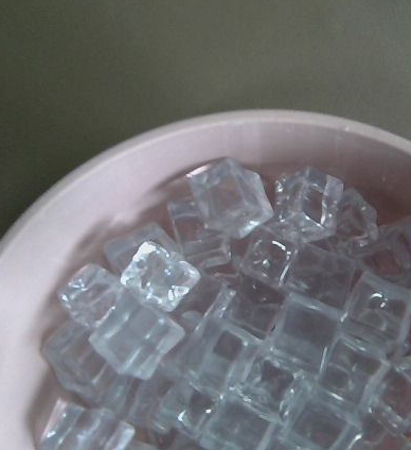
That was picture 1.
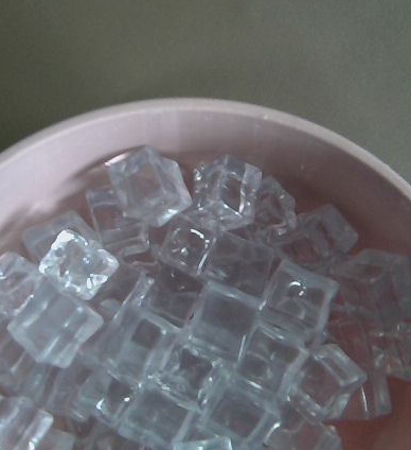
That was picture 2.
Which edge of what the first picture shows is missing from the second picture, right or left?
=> left
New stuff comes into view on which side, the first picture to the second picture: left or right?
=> right
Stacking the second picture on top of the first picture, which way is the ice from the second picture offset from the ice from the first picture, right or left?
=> left
